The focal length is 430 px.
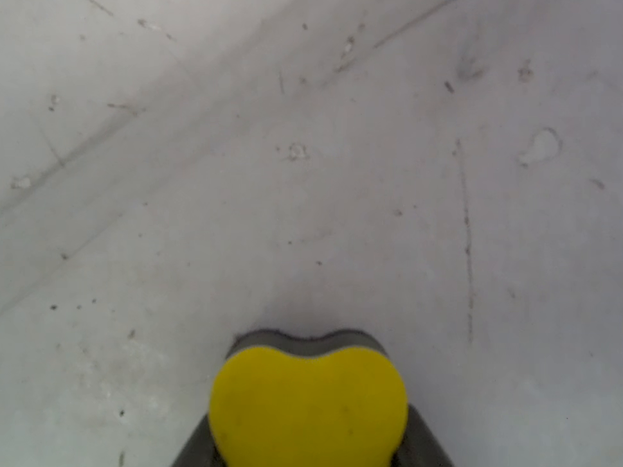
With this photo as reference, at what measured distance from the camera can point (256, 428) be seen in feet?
0.268

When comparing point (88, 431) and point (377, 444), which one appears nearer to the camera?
point (377, 444)

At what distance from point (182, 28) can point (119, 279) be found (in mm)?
56

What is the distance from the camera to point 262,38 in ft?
0.308

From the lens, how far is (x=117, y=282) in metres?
0.102

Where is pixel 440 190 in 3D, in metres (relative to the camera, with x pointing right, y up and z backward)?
(0.029, 0.010, -0.099)

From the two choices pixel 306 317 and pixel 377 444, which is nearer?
pixel 377 444

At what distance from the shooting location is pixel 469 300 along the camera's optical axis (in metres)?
0.103

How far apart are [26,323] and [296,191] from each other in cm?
7.0

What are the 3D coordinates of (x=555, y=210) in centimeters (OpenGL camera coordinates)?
(5.6, 0.5, -10.0)

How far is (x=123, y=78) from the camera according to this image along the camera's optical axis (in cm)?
9.6

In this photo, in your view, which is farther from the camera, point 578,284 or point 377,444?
point 578,284

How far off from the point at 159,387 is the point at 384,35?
0.303ft

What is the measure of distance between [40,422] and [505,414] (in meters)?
0.110

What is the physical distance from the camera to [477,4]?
9.3 centimetres

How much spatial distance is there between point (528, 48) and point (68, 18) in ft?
0.342

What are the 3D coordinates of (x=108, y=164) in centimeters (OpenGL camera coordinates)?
(-4.7, 1.5, -9.8)

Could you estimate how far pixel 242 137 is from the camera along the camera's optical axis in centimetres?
9.8

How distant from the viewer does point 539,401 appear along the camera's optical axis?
0.349 ft

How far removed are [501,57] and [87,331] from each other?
0.368ft

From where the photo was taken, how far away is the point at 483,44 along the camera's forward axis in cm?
9.4
